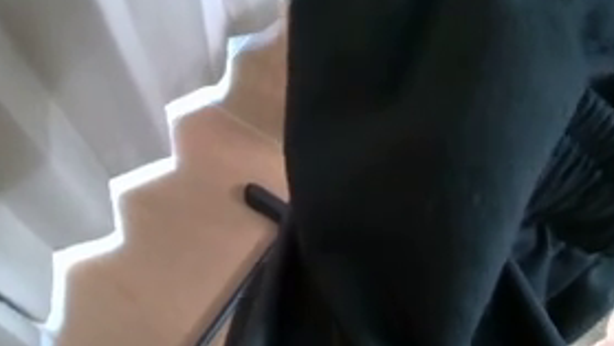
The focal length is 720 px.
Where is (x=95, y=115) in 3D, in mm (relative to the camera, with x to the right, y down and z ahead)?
(-388, -105, 1328)

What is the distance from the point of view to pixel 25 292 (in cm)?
133.6

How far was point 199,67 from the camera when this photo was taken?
1.53m

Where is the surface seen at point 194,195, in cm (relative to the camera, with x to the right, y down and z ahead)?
(-23.6, 4.7, 150.9)

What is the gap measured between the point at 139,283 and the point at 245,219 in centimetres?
24.5

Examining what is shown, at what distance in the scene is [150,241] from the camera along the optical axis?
1467 millimetres

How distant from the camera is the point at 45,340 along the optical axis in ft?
4.53

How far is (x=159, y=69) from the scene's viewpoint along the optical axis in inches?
55.56

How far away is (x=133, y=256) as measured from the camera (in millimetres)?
1453

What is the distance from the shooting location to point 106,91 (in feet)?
4.33

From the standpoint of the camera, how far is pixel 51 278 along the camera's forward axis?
56.50 inches

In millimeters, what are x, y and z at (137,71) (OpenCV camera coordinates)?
(-318, -189, 1358)

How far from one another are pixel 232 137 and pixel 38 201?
0.44m

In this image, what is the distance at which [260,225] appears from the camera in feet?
4.78
